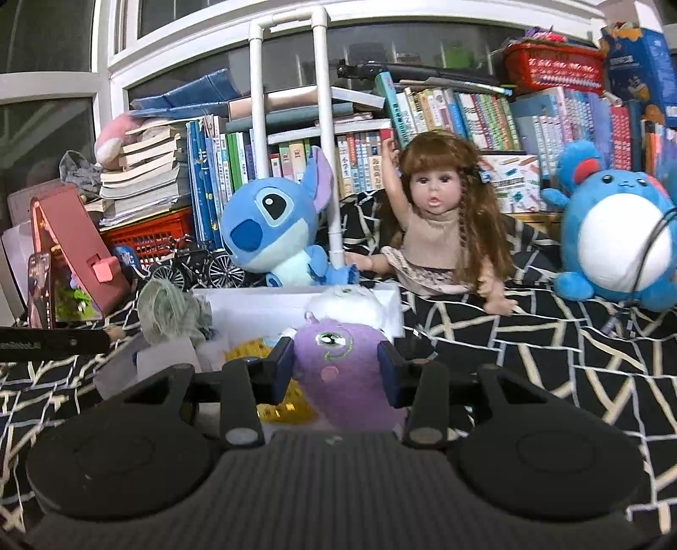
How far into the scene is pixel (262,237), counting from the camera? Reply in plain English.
It's 39.2 centimetres away.
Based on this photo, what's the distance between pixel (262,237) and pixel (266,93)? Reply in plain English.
Estimated: 27.3 centimetres.
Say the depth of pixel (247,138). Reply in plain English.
Looks like 49.6 centimetres.
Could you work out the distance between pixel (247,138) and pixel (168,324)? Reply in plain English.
The distance is about 34.6 centimetres.
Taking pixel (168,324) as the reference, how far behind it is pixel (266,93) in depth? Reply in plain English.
That's about 16.5 centimetres.
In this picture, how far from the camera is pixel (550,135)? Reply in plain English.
Depth: 40.9 centimetres.
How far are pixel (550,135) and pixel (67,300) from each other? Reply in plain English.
It comes to 92.1 centimetres.
